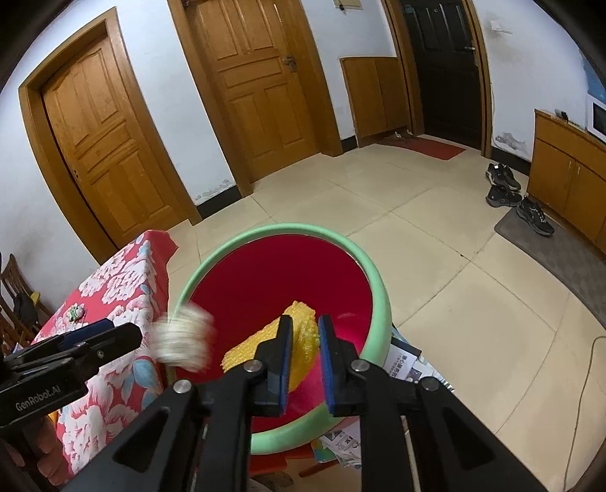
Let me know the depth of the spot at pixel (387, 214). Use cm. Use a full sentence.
The distance between the lens and the spot at pixel (387, 214) is 113.7 cm.

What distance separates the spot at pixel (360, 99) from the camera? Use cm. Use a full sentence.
The spot at pixel (360, 99) is at a depth of 166.6 cm.

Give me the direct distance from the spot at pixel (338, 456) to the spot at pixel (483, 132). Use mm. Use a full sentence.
The distance of the spot at pixel (338, 456) from the spot at pixel (483, 132) is about 2285 mm.

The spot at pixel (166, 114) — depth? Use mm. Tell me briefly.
The spot at pixel (166, 114) sits 1119 mm from the camera.

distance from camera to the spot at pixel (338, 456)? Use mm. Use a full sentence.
In camera coordinates, the spot at pixel (338, 456) has a depth of 270 mm.

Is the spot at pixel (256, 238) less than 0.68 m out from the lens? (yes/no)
Yes

